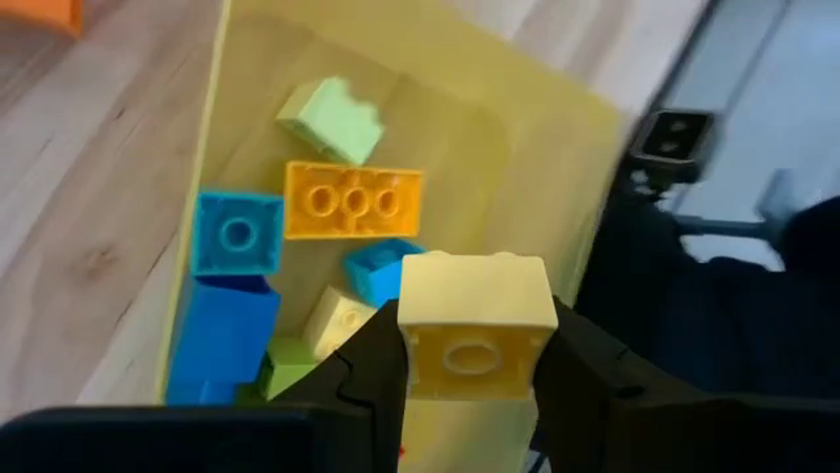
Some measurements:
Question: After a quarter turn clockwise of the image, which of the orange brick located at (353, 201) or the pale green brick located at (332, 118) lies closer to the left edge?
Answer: the orange brick

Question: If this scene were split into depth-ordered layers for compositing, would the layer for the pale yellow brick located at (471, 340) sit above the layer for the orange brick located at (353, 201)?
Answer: yes

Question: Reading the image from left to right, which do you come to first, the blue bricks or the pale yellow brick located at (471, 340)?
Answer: the blue bricks

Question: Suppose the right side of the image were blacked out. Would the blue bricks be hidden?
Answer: no

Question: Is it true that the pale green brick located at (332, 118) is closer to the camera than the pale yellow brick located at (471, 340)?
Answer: no

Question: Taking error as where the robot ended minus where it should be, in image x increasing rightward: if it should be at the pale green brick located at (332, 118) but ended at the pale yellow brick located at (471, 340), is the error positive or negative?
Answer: positive

